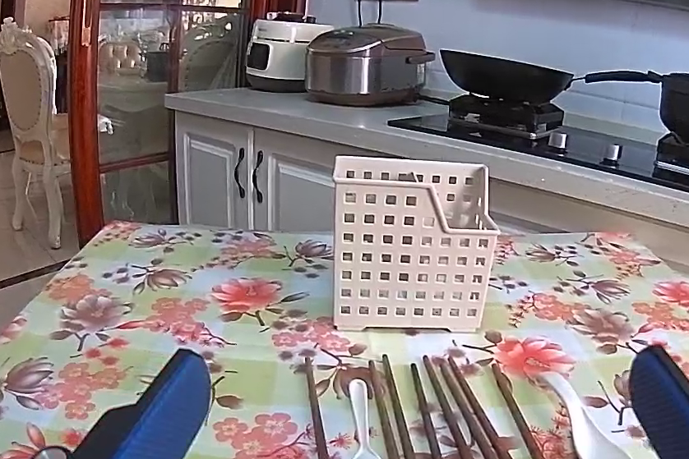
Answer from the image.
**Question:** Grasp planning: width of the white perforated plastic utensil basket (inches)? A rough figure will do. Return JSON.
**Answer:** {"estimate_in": 6}

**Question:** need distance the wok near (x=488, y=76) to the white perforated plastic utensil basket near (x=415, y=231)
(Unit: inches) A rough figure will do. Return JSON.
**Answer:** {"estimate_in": 27}

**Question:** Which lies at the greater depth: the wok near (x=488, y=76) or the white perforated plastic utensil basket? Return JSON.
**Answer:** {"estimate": "wok"}

